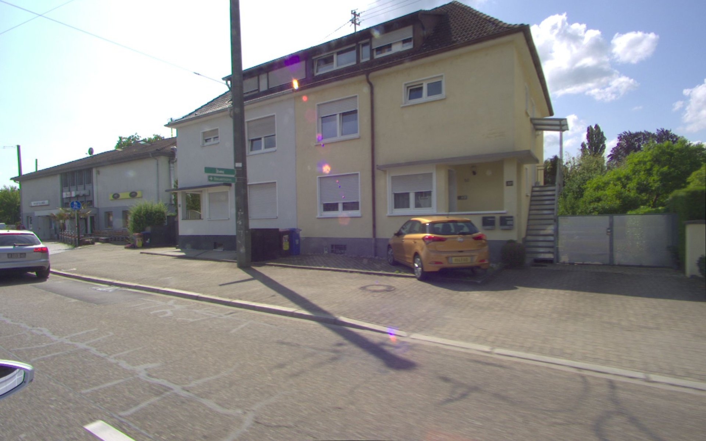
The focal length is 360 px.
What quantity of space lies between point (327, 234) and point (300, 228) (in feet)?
3.70

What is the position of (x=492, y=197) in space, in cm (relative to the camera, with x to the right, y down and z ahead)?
(487, -100, 1261)

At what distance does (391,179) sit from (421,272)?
17.0 ft

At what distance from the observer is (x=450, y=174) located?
13.3 metres

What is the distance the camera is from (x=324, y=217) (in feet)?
48.3

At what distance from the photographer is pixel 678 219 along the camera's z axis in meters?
10.1

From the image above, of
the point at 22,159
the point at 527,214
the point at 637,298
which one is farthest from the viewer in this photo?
the point at 22,159

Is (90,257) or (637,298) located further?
(90,257)

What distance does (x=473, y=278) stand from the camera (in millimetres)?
8757

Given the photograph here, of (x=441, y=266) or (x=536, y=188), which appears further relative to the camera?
(x=536, y=188)

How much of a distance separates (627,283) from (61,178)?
4691 cm

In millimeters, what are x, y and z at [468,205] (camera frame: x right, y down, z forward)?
(4155, -758, 13076)

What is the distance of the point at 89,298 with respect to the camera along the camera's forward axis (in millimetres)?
7822

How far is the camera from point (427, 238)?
848cm

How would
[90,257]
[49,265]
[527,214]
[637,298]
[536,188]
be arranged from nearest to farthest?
1. [637,298]
2. [49,265]
3. [527,214]
4. [536,188]
5. [90,257]

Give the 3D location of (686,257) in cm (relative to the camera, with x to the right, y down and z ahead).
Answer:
(866, 74, 939)

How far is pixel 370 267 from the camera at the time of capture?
429 inches

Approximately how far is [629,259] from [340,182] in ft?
32.3

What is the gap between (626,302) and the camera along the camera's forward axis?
6516 millimetres

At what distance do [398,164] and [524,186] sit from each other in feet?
14.7

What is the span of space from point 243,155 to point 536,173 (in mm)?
12320

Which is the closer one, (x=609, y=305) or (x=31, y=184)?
(x=609, y=305)

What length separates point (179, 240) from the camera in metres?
23.5
